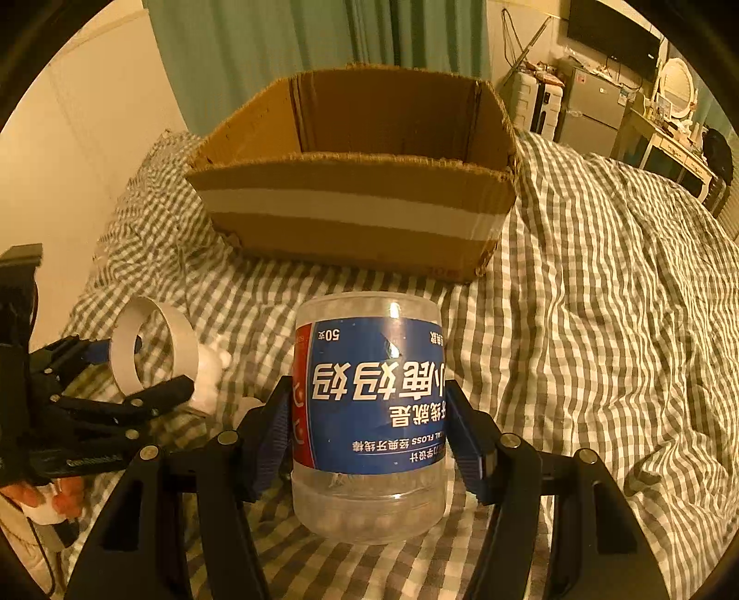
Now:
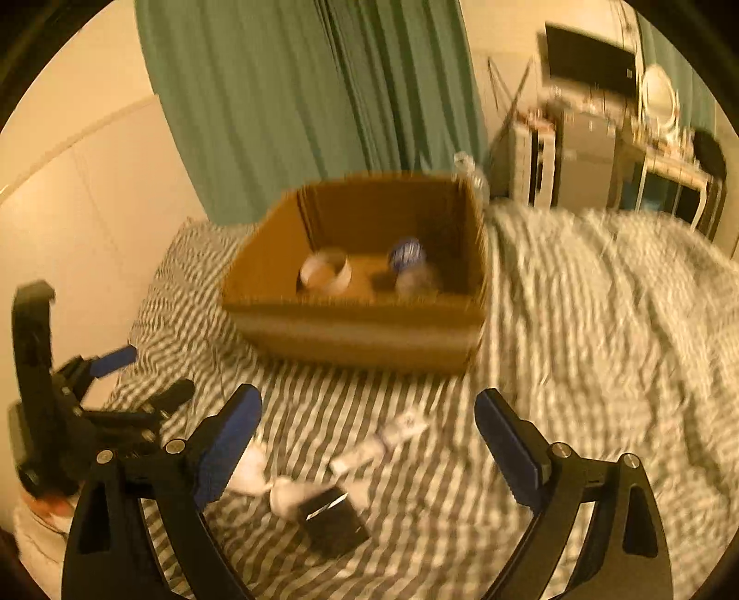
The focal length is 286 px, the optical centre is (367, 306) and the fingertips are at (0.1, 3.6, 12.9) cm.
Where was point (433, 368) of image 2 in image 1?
[438, 268]
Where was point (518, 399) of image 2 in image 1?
[537, 313]
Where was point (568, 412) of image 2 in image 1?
[585, 340]
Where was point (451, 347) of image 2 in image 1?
[467, 235]
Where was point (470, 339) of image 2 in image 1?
[490, 227]
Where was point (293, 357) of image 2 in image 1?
[270, 253]
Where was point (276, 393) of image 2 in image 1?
[247, 295]
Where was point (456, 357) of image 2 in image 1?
[470, 251]
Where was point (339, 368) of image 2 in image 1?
[324, 266]
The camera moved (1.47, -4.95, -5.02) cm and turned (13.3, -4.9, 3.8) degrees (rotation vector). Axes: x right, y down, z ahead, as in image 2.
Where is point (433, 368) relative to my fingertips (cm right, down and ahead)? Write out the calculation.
In image 1: (438, 268)
Lens distortion: too large to triangulate
Depth ≈ 30.3 cm
Right of the camera ≈ 7.3 cm
Down from the camera ≈ 6.8 cm
Offset = (right, down, depth) − fingertips = (7.3, 6.8, 30.3) − (0.1, 3.6, 12.9) = (7.2, 3.2, 17.4) cm
Would closing now pinch that exact spot? no
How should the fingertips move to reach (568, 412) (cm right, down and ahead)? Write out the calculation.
In image 1: (585, 340)
Lens distortion: large, but it mostly cancels out here
Corrected for the turn = (585, 340) rotated by (-13.3, 4.9, -3.8) degrees = (644, 398)
Parallax in x = 644 − 568 = 76 px
Pixels from centre = 644 − 367 = 277 px
Depth = (focal length × move right − pixels from centre × move ahead) / parallax = (286 × 1.47 − 277 × (-5.02)) / 76 = (420.42 − (-1390.54)) / 76 = 1810.96 / 76 = 23.8 cm
Right of the camera ≈ 22.0 cm
Down from the camera ≈ 11.6 cm
Offset = (right, down, depth) − fingertips = (22.0, 11.6, 23.8) − (0.1, 3.6, 12.9) = (21.9, 8.0, 10.9) cm
Would closing now pinch that exact spot? no
